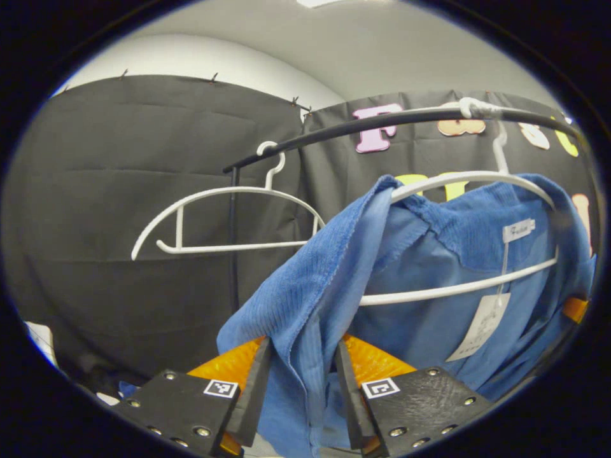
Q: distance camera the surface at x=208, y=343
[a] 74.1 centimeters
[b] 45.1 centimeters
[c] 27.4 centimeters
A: a
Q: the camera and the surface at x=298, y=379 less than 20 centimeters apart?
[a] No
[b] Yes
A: b
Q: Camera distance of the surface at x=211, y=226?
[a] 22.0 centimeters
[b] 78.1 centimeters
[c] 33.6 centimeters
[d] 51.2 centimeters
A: b
